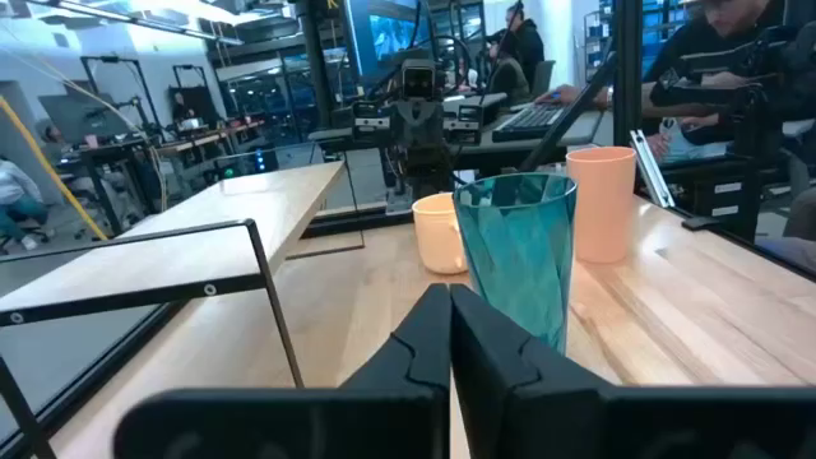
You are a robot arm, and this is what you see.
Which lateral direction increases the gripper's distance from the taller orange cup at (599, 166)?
Left
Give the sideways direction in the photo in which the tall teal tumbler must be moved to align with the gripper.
Left
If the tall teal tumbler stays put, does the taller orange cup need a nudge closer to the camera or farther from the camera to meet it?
Closer
